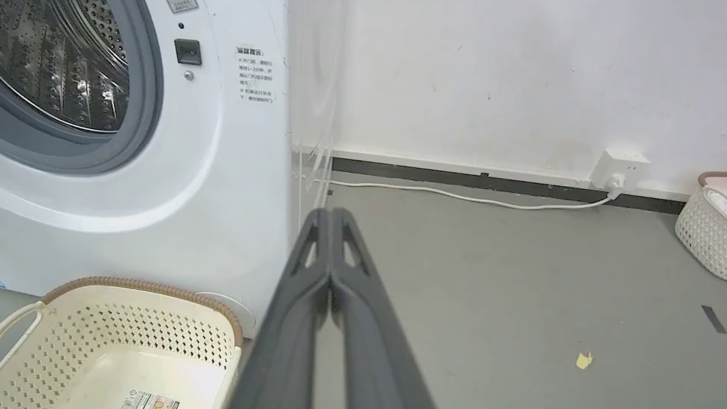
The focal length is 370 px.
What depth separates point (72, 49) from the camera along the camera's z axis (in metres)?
0.547

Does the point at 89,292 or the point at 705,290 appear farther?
the point at 705,290

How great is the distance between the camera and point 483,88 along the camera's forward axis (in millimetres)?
836

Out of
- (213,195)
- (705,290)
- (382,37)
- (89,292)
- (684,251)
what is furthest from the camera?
(684,251)

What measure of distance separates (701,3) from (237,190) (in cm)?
91.9

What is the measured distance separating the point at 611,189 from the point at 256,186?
2.967 ft

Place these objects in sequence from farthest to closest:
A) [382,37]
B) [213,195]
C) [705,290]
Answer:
[705,290], [382,37], [213,195]

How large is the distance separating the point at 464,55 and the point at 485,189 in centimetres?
35.0

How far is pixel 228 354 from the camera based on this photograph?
52.4 cm

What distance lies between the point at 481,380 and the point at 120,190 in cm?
60.9

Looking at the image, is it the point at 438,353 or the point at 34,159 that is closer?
the point at 34,159

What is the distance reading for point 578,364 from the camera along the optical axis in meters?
0.667

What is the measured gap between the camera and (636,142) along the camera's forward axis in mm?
908

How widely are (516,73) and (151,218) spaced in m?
0.762

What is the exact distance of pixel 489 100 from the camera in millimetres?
854

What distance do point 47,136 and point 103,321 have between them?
286 mm

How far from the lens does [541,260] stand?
33.25 inches

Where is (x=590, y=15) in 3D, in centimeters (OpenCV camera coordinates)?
(43.6, -36.7, 74.3)

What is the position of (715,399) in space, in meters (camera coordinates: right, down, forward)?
(0.582, 0.323, 0.648)

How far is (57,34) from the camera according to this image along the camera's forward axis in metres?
0.519

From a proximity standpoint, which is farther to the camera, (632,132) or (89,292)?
(632,132)

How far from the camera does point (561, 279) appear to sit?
80.9 centimetres

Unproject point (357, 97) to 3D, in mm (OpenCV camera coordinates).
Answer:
(-17, -251, 859)
